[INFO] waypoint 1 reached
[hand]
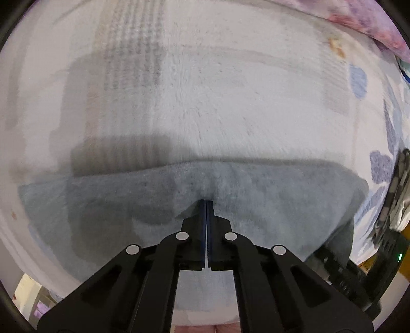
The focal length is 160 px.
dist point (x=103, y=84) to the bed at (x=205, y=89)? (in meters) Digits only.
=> 0.085
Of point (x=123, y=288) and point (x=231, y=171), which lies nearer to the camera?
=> point (x=123, y=288)
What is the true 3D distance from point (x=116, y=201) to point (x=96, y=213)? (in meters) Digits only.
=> 0.028
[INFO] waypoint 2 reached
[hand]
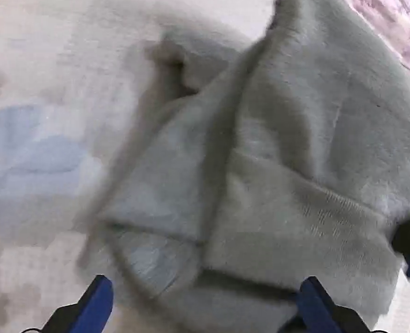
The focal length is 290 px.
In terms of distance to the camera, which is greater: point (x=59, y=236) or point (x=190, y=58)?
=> point (x=190, y=58)
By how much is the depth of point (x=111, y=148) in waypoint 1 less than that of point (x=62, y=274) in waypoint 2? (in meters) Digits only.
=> 0.095
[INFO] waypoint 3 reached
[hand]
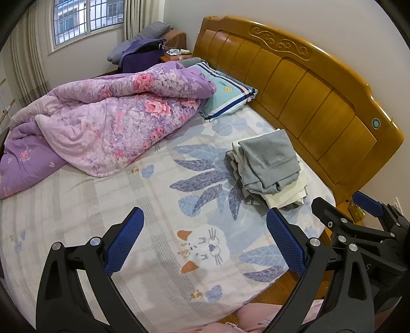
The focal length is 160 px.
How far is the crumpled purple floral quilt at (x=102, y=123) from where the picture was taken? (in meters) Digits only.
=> 0.611
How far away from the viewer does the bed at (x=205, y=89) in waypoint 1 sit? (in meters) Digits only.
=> 0.109
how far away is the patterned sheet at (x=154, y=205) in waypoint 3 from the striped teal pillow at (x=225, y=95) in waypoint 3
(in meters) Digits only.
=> 0.745
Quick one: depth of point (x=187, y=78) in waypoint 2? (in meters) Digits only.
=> 0.275
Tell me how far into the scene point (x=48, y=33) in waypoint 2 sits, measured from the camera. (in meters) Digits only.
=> 0.239
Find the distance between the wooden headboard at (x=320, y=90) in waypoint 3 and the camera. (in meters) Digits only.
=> 0.573
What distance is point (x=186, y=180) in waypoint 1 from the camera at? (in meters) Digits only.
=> 0.119
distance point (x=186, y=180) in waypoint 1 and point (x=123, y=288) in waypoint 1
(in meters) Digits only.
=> 0.087
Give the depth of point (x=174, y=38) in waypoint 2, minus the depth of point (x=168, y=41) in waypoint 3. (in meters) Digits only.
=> -1.205
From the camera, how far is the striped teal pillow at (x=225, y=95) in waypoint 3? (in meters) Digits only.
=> 0.897
